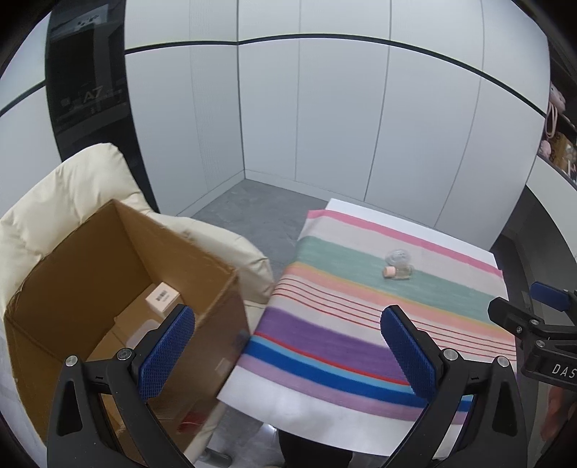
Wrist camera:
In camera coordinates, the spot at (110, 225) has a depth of 0.279 metres.
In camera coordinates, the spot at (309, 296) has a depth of 0.368 metres.
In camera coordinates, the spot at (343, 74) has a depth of 0.841 metres.
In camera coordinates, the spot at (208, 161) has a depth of 1.236 metres.
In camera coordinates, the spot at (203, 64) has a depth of 0.837 metres.
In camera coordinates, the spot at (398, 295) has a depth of 0.365 metres.
